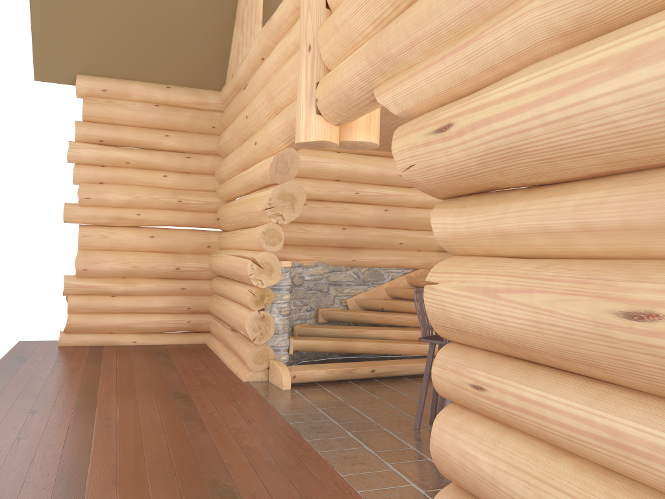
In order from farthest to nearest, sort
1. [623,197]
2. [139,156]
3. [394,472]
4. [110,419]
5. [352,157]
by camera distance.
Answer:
[139,156] > [352,157] > [110,419] > [394,472] > [623,197]

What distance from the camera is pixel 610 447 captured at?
1924 mm

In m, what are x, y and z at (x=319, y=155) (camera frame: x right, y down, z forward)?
(-0.19, -1.42, 8.69)

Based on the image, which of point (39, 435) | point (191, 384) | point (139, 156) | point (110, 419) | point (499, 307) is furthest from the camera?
point (139, 156)

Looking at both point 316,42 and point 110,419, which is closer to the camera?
point 316,42

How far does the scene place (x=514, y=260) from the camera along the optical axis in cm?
254

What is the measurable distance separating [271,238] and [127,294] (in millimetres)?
3729

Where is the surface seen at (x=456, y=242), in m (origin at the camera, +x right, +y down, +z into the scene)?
(0.65, -0.04, 3.02)

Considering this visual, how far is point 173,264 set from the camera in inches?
383

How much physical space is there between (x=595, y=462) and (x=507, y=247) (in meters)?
0.98

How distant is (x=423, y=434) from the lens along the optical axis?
526 centimetres

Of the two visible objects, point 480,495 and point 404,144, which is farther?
point 404,144

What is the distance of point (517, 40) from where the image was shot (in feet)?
8.28

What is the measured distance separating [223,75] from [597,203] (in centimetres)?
874

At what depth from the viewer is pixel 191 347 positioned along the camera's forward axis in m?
9.56

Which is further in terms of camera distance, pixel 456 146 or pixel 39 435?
pixel 39 435

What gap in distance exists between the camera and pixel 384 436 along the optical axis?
5.14 meters

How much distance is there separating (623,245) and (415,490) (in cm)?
260

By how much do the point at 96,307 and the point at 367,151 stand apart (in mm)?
5071

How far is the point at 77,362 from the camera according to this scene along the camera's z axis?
7973mm

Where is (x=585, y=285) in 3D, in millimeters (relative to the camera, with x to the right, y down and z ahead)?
(900, 128, 2049)

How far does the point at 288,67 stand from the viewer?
580cm

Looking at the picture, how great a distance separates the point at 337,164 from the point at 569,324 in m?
6.91
